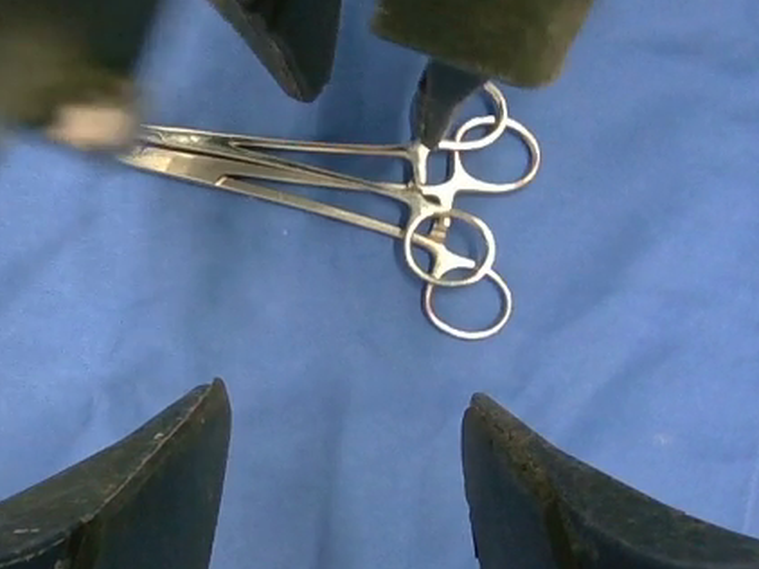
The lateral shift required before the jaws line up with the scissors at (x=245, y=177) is 30 millimeters to the left.
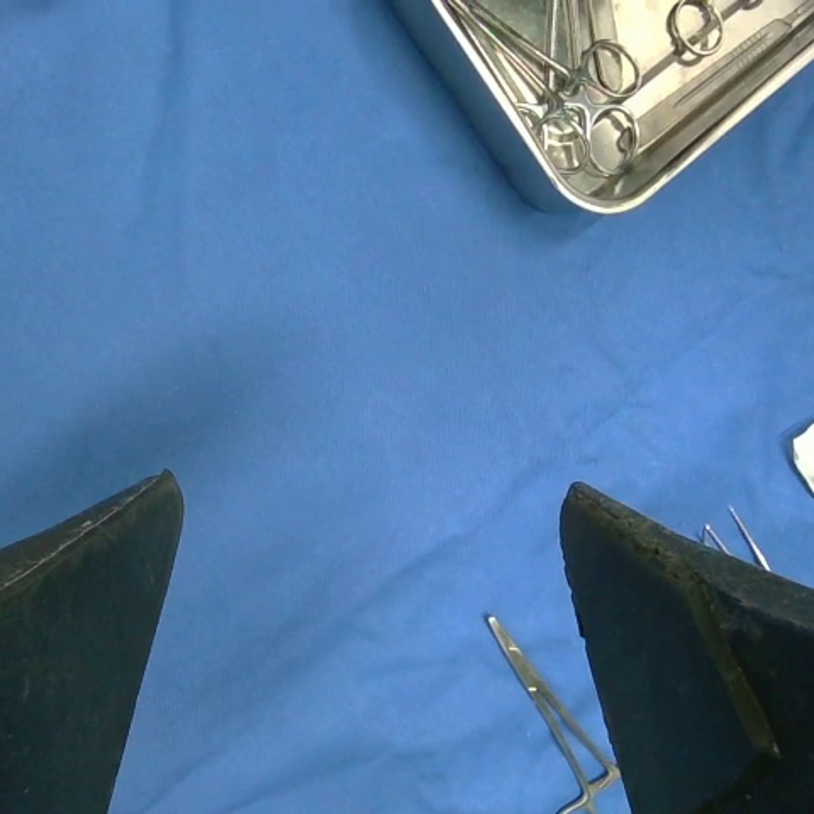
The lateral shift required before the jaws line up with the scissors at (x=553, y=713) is 89 millimeters to the right.
